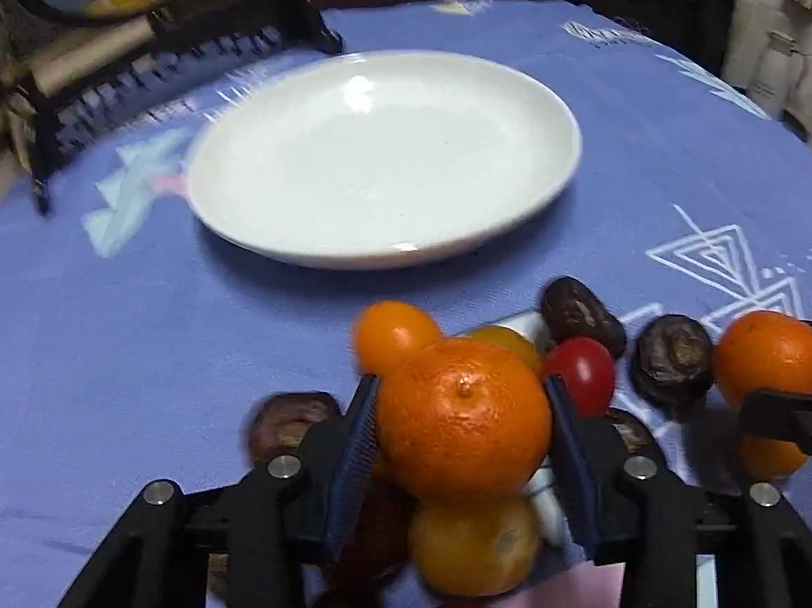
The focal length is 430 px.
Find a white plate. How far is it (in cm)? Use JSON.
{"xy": [378, 157], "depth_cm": 27.9}
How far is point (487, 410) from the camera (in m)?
0.094
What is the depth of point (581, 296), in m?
0.168
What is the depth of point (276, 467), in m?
0.073
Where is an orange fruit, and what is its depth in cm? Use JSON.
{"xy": [464, 417], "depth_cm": 9.2}
